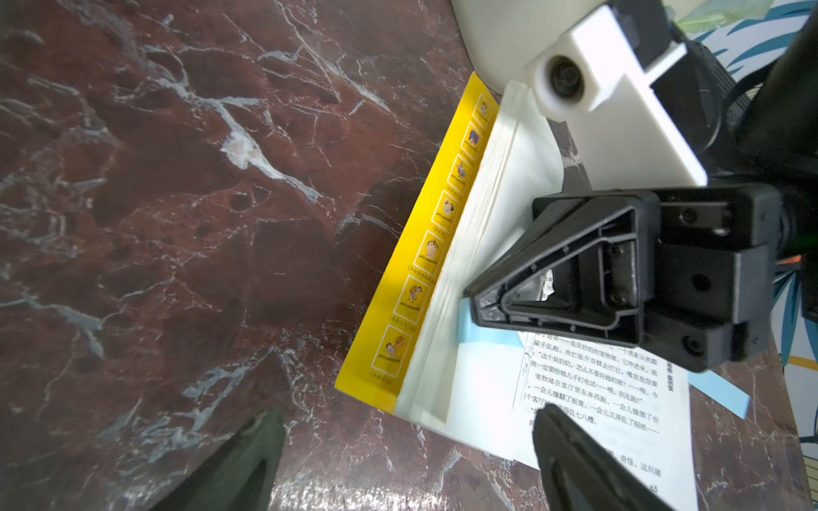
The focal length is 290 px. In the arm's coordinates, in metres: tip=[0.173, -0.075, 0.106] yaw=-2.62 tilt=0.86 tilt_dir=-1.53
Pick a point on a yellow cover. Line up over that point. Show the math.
Yellow cover: at (373, 371)
Spot straight below the gripper: (358, 392)
Gap right in the image ~ 0.006 m
Gap up in the image ~ 0.009 m
Image right, in the arm's axes = (cos(yaw), sin(yaw)) = (cos(-2.62), sin(-2.62)) = (-0.867, -0.498)
Image up, in the arm's axes = (-sin(yaw), cos(yaw)) = (0.498, -0.867)
Move = gap right * image right + gap up * image up = 0.006 * (-0.867, -0.498) + 0.009 * (0.498, -0.867) = (-0.001, -0.011) m
Target = tip + move = (0.173, -0.075) + (-0.001, -0.011) = (0.172, -0.086) m
Distance to move = sqrt((-0.001)**2 + (-0.011)**2) = 0.011 m
Lined up to begin with (within 0.02 m)? 0.011 < 0.02, so yes
